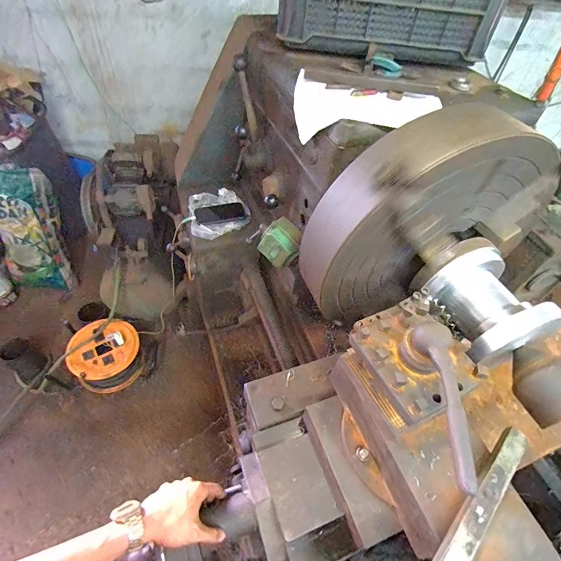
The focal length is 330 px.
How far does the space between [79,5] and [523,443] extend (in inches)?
86.03

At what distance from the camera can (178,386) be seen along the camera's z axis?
142.8cm

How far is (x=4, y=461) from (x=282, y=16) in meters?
1.730

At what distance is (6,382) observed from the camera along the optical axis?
4.589 ft

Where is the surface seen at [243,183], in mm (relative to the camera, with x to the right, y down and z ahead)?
(-121, -319, 1098)

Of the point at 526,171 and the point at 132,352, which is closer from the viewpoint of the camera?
the point at 526,171

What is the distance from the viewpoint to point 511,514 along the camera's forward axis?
0.425 meters

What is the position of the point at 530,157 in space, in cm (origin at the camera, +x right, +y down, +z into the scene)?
(39.6, -19.5, 52.6)

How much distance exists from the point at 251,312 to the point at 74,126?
1520 millimetres

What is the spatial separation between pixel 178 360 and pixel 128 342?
8.81 inches

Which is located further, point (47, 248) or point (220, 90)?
point (47, 248)

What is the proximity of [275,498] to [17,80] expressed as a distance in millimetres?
1938

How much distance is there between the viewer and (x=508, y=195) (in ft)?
1.909

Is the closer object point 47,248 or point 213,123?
point 213,123

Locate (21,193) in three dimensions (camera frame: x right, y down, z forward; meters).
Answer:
(-1.099, -0.371, 1.411)

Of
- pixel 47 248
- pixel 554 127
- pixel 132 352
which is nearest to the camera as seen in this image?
pixel 132 352

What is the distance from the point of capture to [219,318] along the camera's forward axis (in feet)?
3.901

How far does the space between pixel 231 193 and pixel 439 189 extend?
2.611 ft

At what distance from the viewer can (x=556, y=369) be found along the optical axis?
464mm

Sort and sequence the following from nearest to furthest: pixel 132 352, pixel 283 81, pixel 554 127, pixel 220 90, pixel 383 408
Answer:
pixel 383 408 < pixel 283 81 < pixel 220 90 < pixel 132 352 < pixel 554 127

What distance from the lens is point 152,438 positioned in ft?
4.355

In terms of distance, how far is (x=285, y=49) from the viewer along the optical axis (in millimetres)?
806

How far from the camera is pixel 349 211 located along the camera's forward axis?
0.519 m
